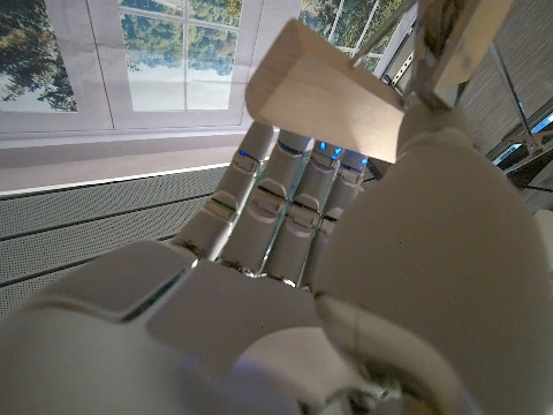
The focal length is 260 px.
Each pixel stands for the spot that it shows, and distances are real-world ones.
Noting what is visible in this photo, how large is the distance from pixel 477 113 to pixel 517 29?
421mm

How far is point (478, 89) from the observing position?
1485mm

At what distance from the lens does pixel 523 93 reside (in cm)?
131.4

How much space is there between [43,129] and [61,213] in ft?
3.112

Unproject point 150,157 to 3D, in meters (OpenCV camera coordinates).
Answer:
(-0.357, -0.132, 0.797)

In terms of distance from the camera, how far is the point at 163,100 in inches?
26.89

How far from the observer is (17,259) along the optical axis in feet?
4.077

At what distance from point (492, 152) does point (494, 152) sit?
0.018 metres

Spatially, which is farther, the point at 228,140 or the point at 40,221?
the point at 40,221

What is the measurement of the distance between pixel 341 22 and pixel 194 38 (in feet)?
1.359

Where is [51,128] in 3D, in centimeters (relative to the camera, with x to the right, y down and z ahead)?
(-48.2, -15.7, 62.8)

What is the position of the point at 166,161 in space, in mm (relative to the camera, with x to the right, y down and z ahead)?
(-327, -126, 830)

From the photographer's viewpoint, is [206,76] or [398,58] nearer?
[206,76]

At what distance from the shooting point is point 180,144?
81.0 cm

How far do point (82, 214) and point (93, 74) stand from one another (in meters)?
1.057

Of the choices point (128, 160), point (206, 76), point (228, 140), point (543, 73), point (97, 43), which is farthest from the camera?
point (543, 73)

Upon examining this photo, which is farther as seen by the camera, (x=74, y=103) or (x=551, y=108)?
(x=551, y=108)

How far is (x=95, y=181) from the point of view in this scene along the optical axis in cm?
77.2

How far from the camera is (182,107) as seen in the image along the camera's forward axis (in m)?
0.719

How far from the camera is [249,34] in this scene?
65.1 cm

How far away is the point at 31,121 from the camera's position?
60.3cm

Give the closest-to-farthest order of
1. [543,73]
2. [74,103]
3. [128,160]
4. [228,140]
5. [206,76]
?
[74,103] < [206,76] < [128,160] < [228,140] < [543,73]

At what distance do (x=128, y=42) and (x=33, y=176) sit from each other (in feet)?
1.290
